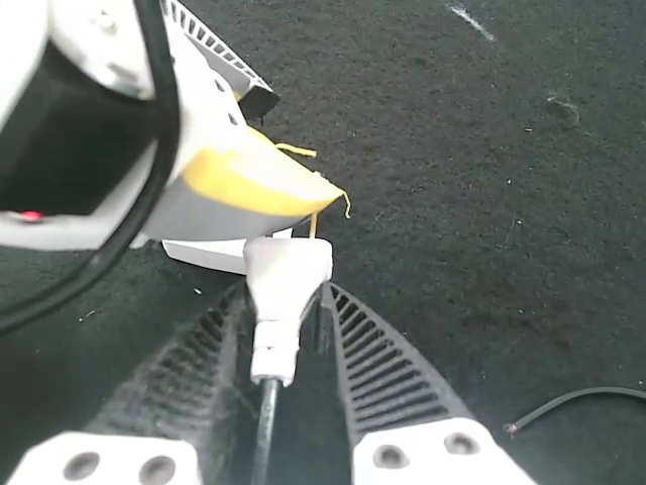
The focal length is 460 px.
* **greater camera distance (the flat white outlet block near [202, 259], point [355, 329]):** the flat white outlet block near [202, 259]
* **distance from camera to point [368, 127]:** 23.5 cm
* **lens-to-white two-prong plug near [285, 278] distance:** 12.0 cm
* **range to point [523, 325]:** 19.8 cm
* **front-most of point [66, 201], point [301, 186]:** point [66, 201]
